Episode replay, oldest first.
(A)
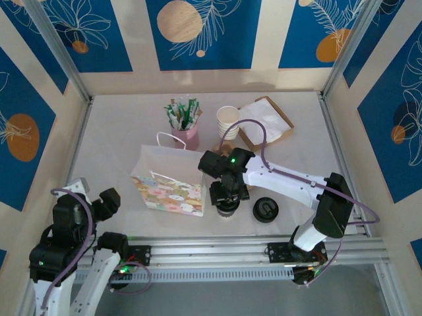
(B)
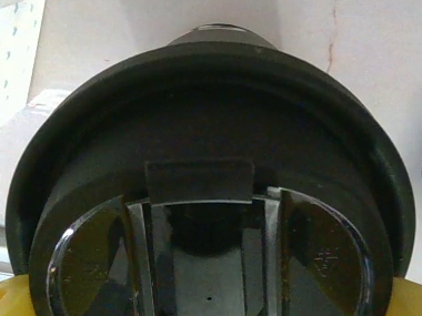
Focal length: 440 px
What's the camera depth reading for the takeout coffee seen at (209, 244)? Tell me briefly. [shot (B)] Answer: Roughly 0.080 meters from the viewpoint.
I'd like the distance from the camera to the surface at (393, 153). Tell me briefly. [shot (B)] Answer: Somewhere near 0.090 meters.
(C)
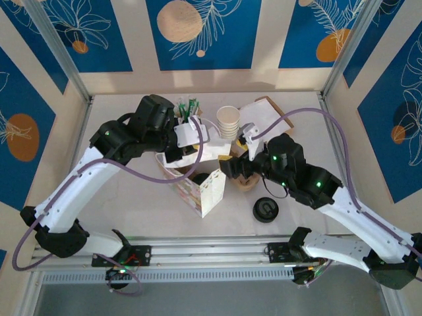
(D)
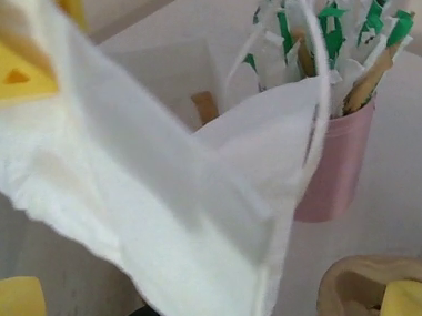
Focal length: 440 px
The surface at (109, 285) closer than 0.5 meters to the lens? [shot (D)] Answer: yes
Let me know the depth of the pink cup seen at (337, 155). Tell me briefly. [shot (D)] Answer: Roughly 0.405 meters.
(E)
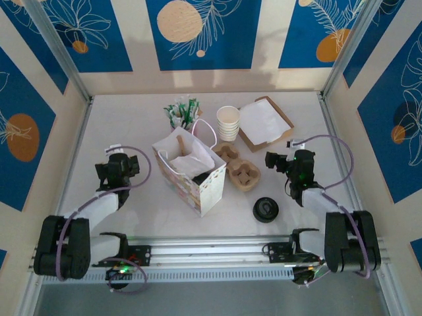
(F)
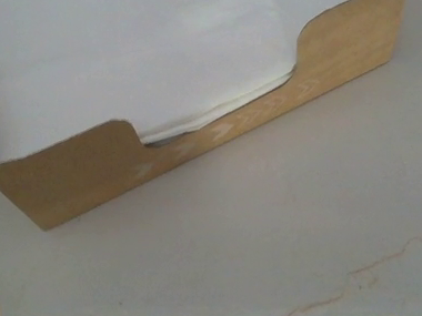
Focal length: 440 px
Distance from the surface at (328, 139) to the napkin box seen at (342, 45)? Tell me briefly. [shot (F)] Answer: I'd say 0.046 meters.
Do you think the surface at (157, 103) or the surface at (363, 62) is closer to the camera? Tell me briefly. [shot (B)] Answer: The surface at (157, 103), it seems.
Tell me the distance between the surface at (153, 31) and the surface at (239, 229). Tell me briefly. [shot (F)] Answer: Estimated: 0.104 meters.
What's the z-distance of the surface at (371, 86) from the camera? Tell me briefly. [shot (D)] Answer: Estimated at 0.356 meters.
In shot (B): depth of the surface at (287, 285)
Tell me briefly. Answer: Estimated at 0.084 meters.
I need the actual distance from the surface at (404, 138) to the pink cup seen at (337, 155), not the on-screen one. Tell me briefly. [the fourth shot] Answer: roughly 0.194 meters
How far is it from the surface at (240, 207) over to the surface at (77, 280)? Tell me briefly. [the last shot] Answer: Estimated: 0.081 meters.
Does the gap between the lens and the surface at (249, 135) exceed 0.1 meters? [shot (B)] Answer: no
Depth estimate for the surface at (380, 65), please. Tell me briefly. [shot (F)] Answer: Its depth is about 0.236 meters.
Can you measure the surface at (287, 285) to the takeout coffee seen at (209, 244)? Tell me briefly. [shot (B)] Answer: That's roughly 0.018 meters.
